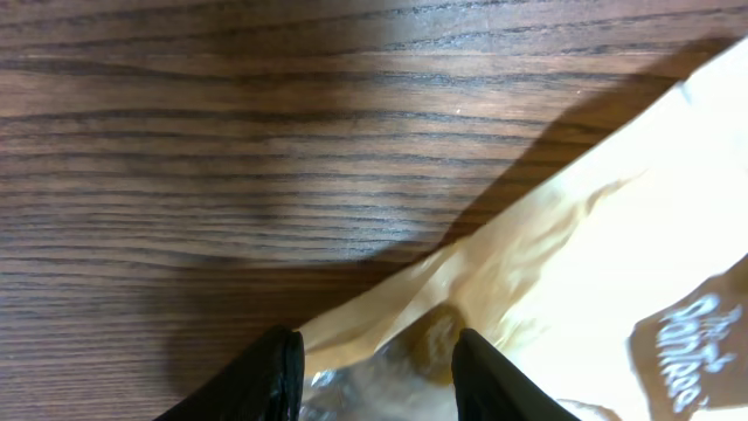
**gripper axis vs the packet near (596, 281): inside 0.05m?**
no

**Along the gripper's pointing direction, how far is the fingertip plane from the packet near (596, 281)?**
Still 0.029m.

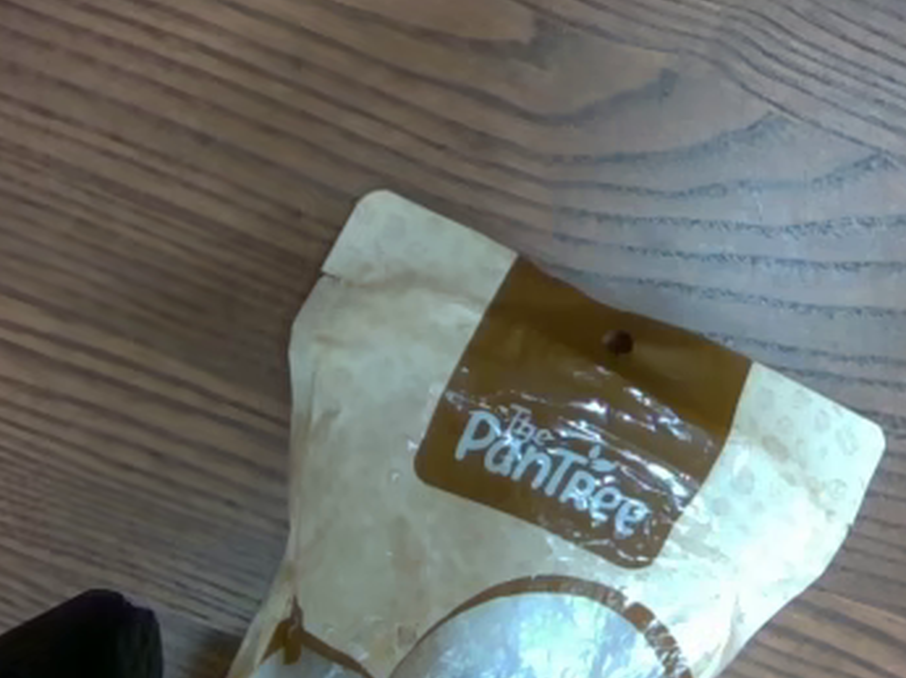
**gripper axis vs the PanTree pouch near (579, 488): inside 0.03m?**
no

**Along the gripper's pointing direction, how far is the fingertip plane from the PanTree pouch near (579, 488)?**
Still 0.109m.

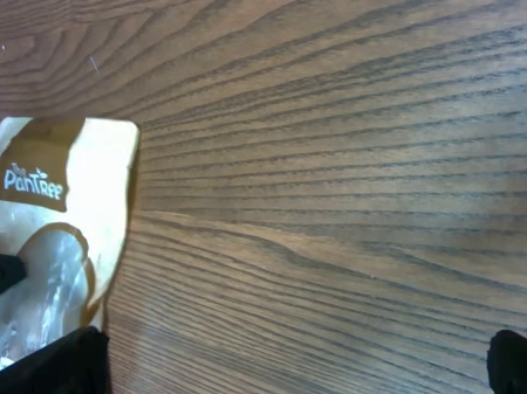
**Along the gripper's pointing direction, how far is the fingertip plane from the PanTree pouch near (54, 188)?**
Still 0.154m.

